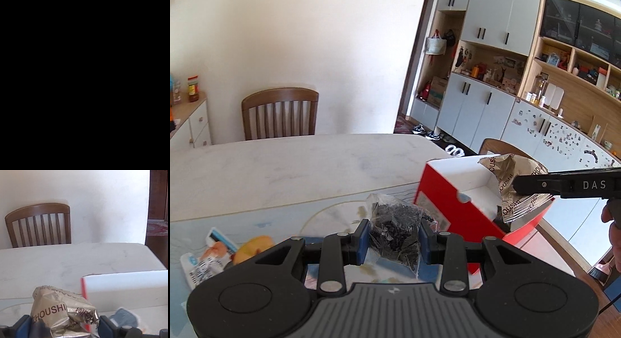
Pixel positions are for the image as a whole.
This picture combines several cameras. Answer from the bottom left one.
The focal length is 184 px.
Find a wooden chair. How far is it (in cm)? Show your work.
Pixel: (38, 225)
Endpoints: (6, 227), (70, 222)
Apparent span = √((70 − 6)² + (227 − 222)²) = 64 px
Real span ≈ 43.5 cm
Depth = focal length × real span ÷ apparent span = 184 × 43.5 ÷ 64 = 125.1 cm
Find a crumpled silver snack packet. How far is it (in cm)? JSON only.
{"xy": [62, 322], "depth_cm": 12.8}
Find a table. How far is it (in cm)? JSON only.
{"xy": [26, 268], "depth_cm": 61.0}
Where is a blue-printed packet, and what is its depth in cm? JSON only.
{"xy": [126, 317], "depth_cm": 34.2}
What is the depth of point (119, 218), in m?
1.274
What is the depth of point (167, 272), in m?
0.358
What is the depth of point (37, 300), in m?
0.146
